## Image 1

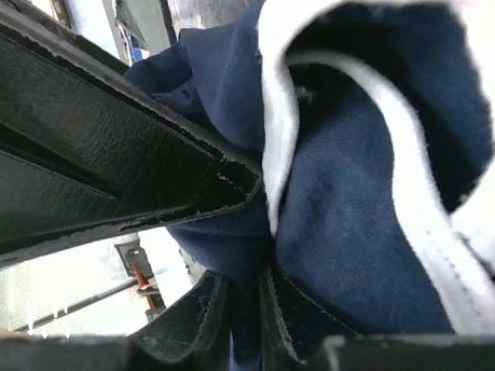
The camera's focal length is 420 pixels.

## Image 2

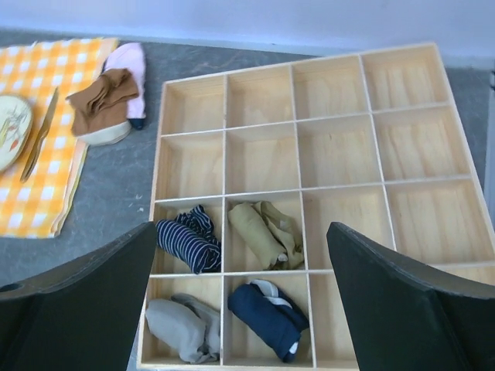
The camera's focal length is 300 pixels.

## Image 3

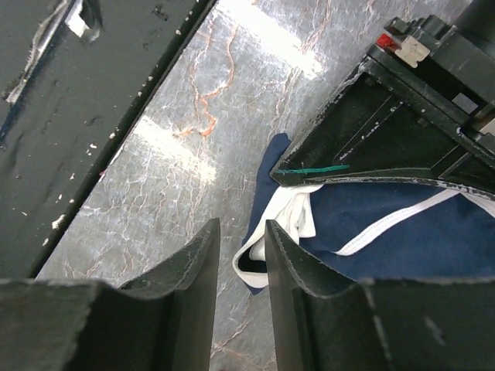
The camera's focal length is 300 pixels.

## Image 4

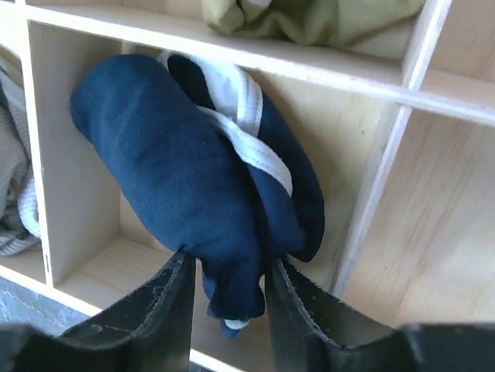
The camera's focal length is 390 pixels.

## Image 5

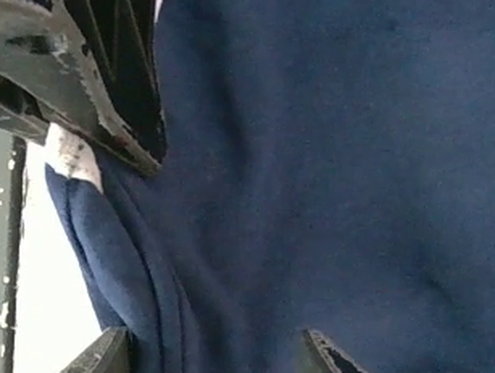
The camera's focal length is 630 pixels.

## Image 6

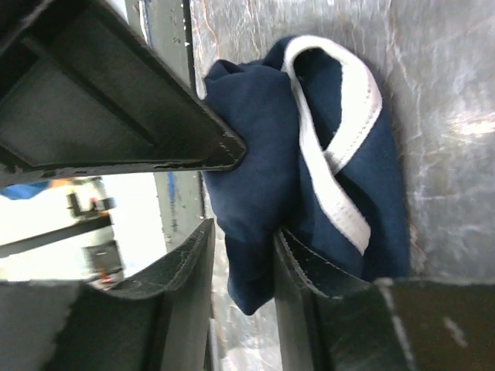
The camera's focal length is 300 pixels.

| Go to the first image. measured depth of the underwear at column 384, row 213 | 7cm |
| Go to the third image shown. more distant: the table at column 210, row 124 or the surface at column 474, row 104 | The table at column 210, row 124 |
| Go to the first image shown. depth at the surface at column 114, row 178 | 10cm |
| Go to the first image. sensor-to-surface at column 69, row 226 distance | 10cm |
